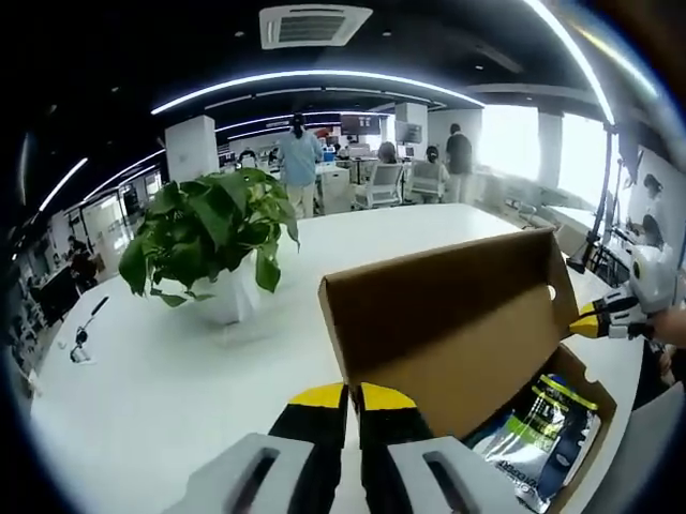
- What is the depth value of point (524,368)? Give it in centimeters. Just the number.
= 18.3
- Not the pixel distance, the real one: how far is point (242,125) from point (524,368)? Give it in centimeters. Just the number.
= 697.4
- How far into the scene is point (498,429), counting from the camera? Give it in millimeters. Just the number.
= 172
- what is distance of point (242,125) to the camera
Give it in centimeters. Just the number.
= 458.2
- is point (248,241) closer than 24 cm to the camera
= no
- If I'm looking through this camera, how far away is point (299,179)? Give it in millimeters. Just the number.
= 2377
